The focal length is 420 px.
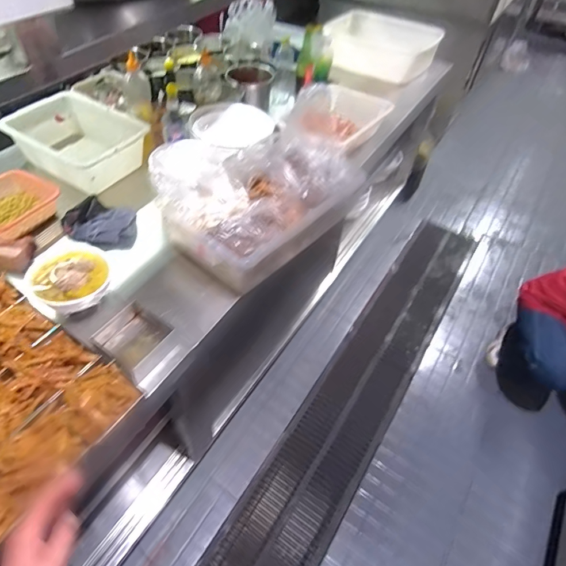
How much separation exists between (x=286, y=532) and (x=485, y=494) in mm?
698

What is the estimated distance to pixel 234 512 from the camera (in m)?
1.440

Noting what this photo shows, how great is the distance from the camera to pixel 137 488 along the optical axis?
1.235m

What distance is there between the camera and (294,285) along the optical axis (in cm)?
158.6

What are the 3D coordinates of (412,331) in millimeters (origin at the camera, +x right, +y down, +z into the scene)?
(595, 224, 2094)

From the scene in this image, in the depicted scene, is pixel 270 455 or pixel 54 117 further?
pixel 270 455

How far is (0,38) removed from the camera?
22.44 inches

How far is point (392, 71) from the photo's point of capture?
189.8 centimetres

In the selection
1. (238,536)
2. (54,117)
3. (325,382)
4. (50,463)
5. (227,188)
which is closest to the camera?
(50,463)

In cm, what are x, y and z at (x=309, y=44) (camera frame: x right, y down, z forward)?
(9.4, -93.0, 164.1)

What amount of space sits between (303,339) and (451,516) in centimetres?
79.6

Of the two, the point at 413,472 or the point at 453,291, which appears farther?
the point at 453,291

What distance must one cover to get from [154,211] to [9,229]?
0.385 m

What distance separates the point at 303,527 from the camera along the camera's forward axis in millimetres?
1506

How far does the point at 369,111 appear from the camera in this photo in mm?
1498

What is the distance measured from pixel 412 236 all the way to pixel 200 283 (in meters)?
1.822

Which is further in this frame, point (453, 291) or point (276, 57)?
point (453, 291)

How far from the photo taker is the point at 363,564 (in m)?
1.421

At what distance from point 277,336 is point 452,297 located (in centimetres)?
112.3

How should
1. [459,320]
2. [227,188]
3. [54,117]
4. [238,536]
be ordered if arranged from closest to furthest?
[227,188], [54,117], [238,536], [459,320]

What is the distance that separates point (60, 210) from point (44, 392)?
0.603m

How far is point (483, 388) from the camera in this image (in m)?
1.824

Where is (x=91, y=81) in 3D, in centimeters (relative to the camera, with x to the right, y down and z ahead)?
(-73.0, -76.7, 150.3)
